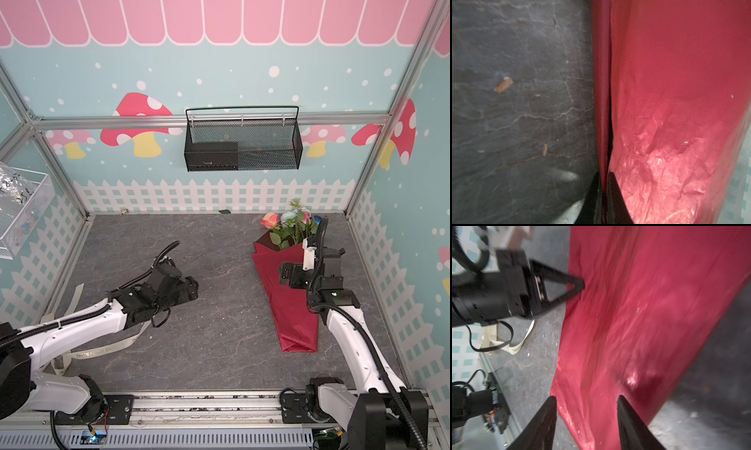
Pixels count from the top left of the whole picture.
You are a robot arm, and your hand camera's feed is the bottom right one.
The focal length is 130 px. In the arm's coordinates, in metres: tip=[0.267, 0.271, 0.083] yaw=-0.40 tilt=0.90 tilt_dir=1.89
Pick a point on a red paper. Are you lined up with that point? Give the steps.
Red paper: at (643, 313)
Spot straight below the gripper: (624, 386)
Error right in the image ≈ 0.028 m
Error up in the image ≈ 0.077 m
Image right, in the arm's axes = (cos(yaw), sin(yaw)) = (cos(-0.40), sin(-0.40)) = (0.921, -0.389)
Image up, in the arm's axes = (-sin(yaw), cos(yaw)) = (0.389, 0.921)
Move = error right * image right + error up * image up = 0.028 * (0.921, -0.389) + 0.077 * (0.389, 0.921) = (0.056, 0.060) m
Target = tip + move = (0.267, 0.271) + (0.056, 0.060) = (0.323, 0.331) m
Distance to move = sqrt(0.056^2 + 0.060^2) = 0.082 m
Lined up (within 0.02 m)? 0.082 >= 0.02, so no
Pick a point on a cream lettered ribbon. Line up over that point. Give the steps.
Cream lettered ribbon: at (515, 348)
Spot straight below the gripper: (624, 386)
Error right in the image ≈ -0.279 m
Error up in the image ≈ 0.050 m
Image right, in the arm's axes = (cos(yaw), sin(yaw)) = (cos(-0.40), sin(-0.40)) = (0.921, -0.389)
Image up, in the arm's axes = (-sin(yaw), cos(yaw)) = (0.389, 0.921)
Move = error right * image right + error up * image up = -0.279 * (0.921, -0.389) + 0.050 * (0.389, 0.921) = (-0.238, 0.155) m
Target = tip + move = (0.267, 0.271) + (-0.238, 0.155) = (0.029, 0.426) m
Distance to move = sqrt((-0.238)^2 + 0.155^2) = 0.284 m
Lined up already (within 0.02 m)? 0.284 >= 0.02, so no
